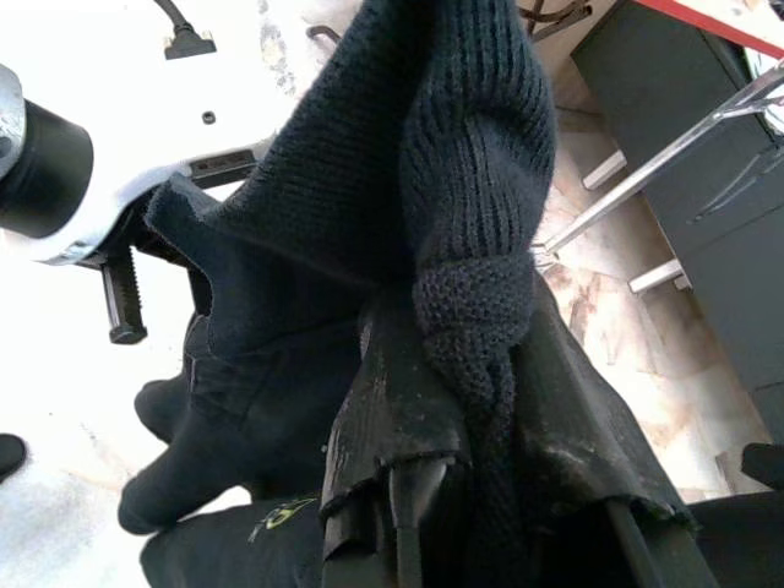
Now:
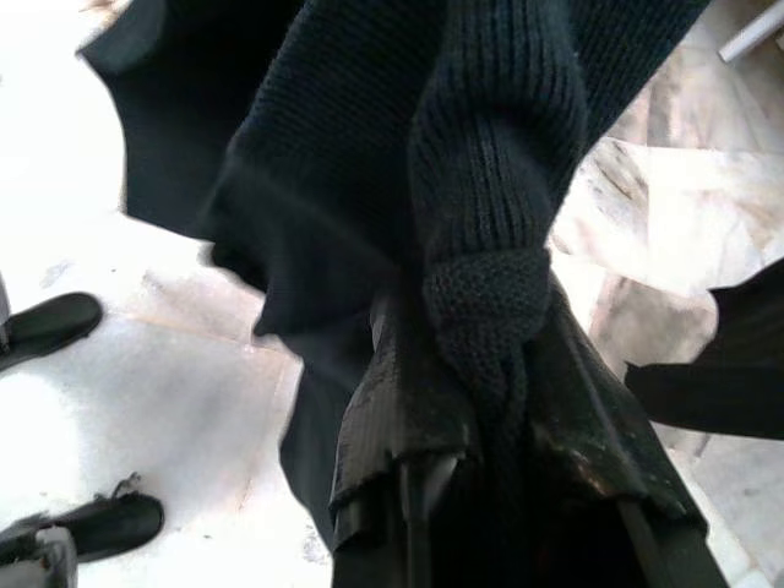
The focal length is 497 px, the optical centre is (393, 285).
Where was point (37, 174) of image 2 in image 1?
[3, 307]
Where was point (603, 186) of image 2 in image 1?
hidden
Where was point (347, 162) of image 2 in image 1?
moved
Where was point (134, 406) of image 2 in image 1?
[27, 566]
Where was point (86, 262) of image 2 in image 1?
[25, 402]
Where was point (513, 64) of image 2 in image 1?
on the gripper
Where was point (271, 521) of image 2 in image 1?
out of view
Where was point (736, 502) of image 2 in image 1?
out of view
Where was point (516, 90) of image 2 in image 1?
on the gripper
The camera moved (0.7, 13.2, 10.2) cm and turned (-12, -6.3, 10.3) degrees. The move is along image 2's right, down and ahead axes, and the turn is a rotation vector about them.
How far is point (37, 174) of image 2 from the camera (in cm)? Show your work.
Match in image 1: (3, 307)
Lens distortion: small
Without the rotation = (3, 307) rotated by (12, 6.3, -10.3) degrees = (85, 265)
Disparity in y = 265 - 174 = 91 px
Pixels from centre = 265 - 285 = -20 px
Depth = (focal length · move down - pixels from centre · move ahead) / disparity = (497 · 13.2 - (-20) · 10.2) / 91 = (6560.4 - (-204)) / 91 = 6764.4 / 91 = 74.3 cm
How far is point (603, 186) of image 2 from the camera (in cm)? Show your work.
Match in image 1: hidden, so can't triangulate
Depth ≈ 97.5 cm
